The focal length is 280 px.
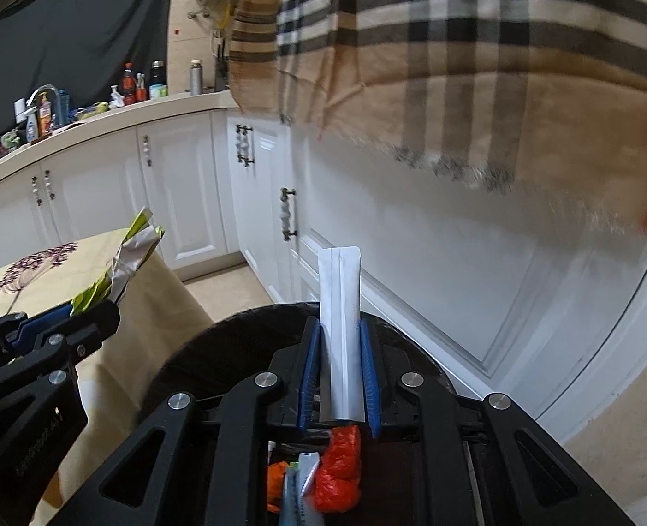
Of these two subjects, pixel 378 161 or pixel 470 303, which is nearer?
pixel 470 303

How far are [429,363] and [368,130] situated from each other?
0.22 metres

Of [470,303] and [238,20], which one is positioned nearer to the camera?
[470,303]

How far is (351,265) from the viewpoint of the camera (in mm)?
145

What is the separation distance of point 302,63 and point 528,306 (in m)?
0.38

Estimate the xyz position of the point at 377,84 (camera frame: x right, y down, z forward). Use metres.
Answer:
(0.047, -0.161, 0.217)

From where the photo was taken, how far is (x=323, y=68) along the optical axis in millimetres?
258

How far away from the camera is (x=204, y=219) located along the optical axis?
1.10m

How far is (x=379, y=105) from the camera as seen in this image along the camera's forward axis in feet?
0.74

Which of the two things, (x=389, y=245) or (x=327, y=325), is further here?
(x=389, y=245)

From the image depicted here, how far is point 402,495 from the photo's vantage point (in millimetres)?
173

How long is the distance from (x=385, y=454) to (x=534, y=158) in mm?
270

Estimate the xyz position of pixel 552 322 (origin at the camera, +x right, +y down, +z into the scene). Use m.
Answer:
(0.200, 0.055, 0.186)

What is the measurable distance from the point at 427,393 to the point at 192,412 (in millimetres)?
66

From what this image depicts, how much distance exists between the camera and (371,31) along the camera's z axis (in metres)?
0.20

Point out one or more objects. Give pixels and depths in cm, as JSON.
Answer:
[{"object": "bin", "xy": [230, 341], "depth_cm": 28.6}, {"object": "flat white sachet", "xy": [341, 308], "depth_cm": 12.4}]

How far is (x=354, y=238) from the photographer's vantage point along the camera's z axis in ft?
1.39

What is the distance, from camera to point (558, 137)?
0.12 meters
